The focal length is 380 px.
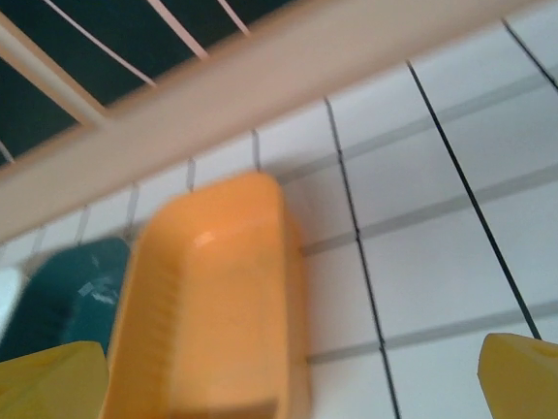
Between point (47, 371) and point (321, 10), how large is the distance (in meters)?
0.413

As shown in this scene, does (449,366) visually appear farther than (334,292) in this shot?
No

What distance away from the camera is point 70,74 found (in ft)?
1.420

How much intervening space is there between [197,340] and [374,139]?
0.267 m

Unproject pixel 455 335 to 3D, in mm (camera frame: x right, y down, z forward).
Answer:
(125, 89, 265)

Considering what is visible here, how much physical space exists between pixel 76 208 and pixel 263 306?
0.409m

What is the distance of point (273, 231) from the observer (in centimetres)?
38.7

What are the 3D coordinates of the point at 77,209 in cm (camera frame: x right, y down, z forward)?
(-31.7, -0.1, 60.1)

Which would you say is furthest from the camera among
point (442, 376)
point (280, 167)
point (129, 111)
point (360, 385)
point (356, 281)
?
point (129, 111)

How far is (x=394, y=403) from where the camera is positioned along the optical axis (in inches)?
10.22

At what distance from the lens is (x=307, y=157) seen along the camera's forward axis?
1.402ft

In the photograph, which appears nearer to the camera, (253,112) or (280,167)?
(280,167)

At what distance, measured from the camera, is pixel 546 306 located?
250 millimetres

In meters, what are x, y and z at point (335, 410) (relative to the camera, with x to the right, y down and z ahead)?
(0.041, 0.147, 0.274)

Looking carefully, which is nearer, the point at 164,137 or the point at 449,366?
the point at 449,366

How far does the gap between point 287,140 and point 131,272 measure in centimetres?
22.8

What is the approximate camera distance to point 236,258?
391 millimetres

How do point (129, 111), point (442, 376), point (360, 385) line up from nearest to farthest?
point (442, 376), point (360, 385), point (129, 111)

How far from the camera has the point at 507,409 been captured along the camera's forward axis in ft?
0.265

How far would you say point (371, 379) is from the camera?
275mm

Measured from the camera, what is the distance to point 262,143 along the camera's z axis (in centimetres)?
47.8

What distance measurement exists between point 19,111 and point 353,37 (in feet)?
1.328

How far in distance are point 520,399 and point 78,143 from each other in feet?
1.804
